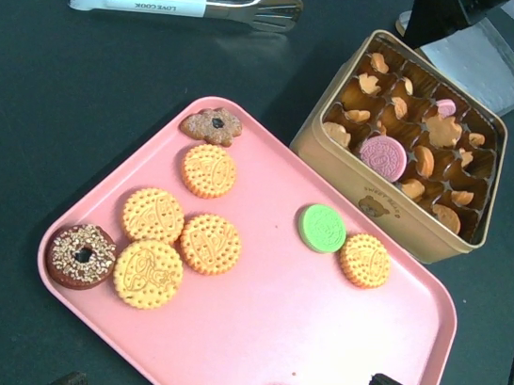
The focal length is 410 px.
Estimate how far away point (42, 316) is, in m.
0.264
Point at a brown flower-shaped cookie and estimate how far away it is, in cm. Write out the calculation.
Position in the image: (212, 126)
Opposite edges: (189, 117), (240, 134)
Span in the image = √((240 − 189)² + (134 − 117)²) = 54 px
Physical span ≈ 4.9 cm
Distance from the camera = focal length × physical span ÷ span in the image = 410 × 4.9 ÷ 54 = 37.2 cm
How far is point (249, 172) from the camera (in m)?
0.362
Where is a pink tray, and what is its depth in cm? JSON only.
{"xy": [265, 326], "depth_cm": 30.8}
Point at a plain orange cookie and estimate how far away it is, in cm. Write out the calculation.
Position in the image: (364, 260)
Opposite edges: (365, 233), (365, 287)
Span in the image = 287 − 233 = 54 px
Physical span ≈ 4.7 cm
Distance from the camera = focal length × physical span ÷ span in the image = 410 × 4.7 ÷ 54 = 35.7 cm
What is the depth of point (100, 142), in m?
0.330
